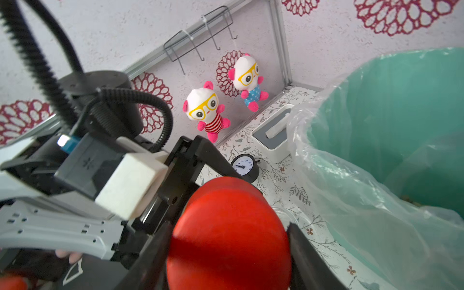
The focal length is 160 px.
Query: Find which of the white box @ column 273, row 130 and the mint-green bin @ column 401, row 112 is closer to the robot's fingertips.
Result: the mint-green bin
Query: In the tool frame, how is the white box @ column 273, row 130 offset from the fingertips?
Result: right by 130 millimetres, down by 106 millimetres, forward by 398 millimetres
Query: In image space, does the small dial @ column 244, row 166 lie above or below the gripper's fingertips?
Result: above
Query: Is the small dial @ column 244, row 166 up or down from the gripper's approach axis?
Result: down
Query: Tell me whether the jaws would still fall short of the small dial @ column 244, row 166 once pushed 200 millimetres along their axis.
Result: yes
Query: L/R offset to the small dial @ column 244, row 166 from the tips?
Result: right by 42 millimetres
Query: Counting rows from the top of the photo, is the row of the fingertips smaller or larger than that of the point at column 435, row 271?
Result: smaller
